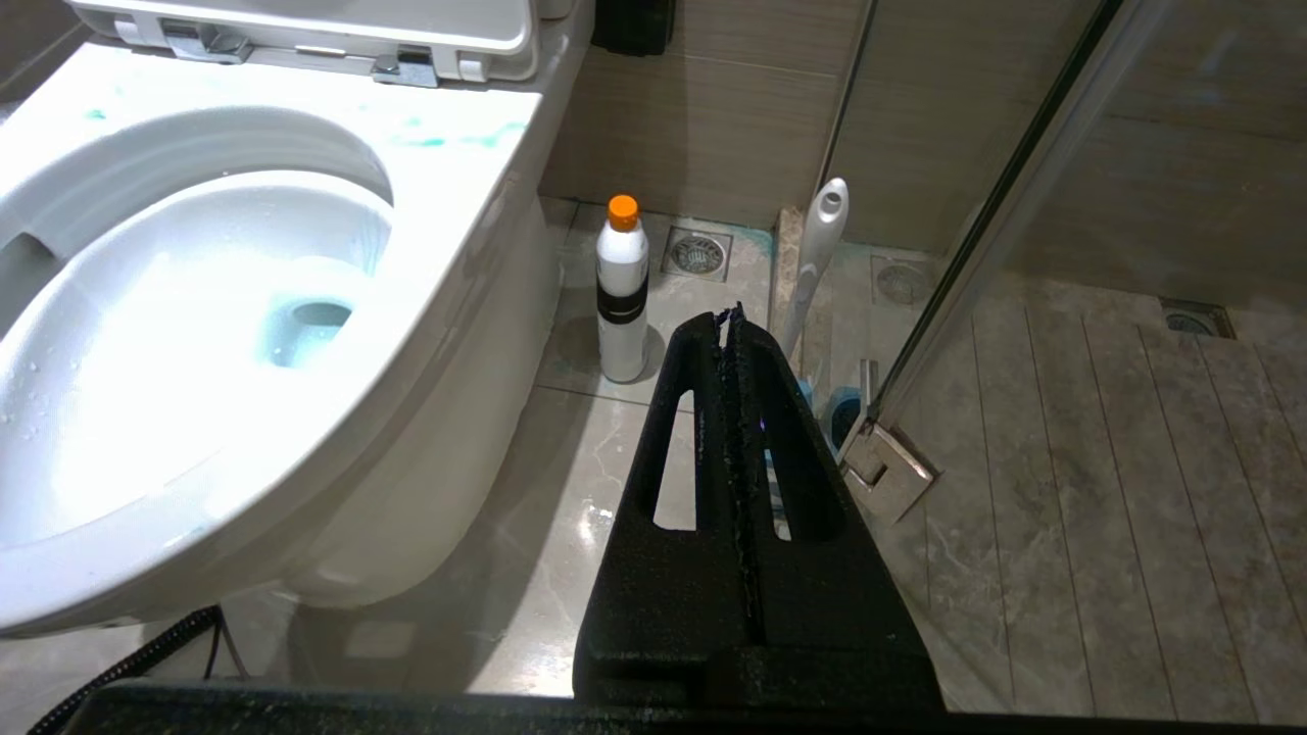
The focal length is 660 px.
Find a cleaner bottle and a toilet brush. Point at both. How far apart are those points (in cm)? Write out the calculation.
Cleaner bottle: pixel (622, 291), depth ≈ 74.3 cm
Toilet brush: pixel (817, 256), depth ≈ 49.3 cm
Difference across the image ≈ 15.8 cm
Depth difference = 74.3 - 49.3 = 25.0 cm
Distance = sqrt(difference across the image^2 + depth difference^2) = sqrt(15.8^2 + 25.0^2) = 29.6 cm
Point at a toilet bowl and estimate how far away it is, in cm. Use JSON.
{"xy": [256, 490], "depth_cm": 36.4}
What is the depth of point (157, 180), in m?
0.562
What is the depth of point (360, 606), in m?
0.713
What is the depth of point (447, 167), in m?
0.521
